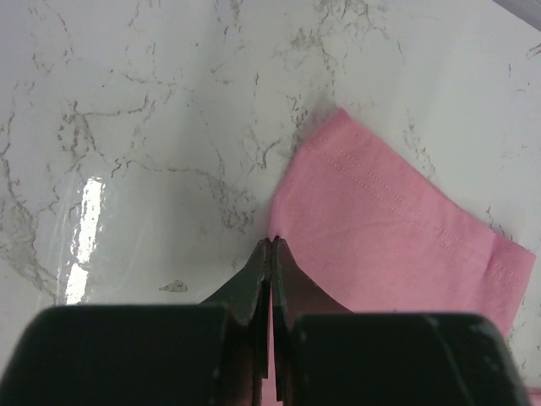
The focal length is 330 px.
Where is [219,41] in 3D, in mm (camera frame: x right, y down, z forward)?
(-22, -63, 128)

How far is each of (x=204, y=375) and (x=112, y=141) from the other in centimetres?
11.4

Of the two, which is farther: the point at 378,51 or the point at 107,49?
the point at 378,51

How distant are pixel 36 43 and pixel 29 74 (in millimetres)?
10

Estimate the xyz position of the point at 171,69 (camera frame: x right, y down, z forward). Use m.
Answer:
(-0.039, -0.051, 0.125)

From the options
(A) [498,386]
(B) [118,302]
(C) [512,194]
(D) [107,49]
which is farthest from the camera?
(C) [512,194]

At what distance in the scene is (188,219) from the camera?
139mm

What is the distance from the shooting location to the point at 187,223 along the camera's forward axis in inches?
5.49

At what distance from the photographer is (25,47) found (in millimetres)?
110

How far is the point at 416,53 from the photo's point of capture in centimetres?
15.5

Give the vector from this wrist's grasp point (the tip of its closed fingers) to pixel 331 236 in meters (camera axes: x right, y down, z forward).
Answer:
(0.029, -0.003, 0.011)

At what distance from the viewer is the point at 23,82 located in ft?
0.37

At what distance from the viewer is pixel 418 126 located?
164 millimetres

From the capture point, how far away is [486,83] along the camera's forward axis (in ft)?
0.56

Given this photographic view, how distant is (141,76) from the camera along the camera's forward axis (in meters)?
0.12

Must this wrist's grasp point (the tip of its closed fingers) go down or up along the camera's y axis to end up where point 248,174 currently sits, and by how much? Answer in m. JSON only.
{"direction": "up", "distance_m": 0.031}

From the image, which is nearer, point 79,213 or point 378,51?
point 79,213

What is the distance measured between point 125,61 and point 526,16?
19.7 centimetres

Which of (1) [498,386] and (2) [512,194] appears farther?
(2) [512,194]

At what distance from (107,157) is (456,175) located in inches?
6.73

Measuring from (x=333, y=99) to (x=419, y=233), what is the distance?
0.283ft

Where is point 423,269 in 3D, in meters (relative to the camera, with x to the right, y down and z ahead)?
(0.082, 0.036, 0.183)

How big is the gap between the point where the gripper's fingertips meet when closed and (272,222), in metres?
0.01

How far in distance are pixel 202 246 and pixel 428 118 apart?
0.13 meters

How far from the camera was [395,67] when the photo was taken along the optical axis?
0.504 ft

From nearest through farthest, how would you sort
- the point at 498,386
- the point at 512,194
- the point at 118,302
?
the point at 498,386 < the point at 118,302 < the point at 512,194

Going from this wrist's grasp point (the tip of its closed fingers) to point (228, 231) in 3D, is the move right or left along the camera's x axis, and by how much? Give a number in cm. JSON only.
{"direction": "left", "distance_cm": 1.9}
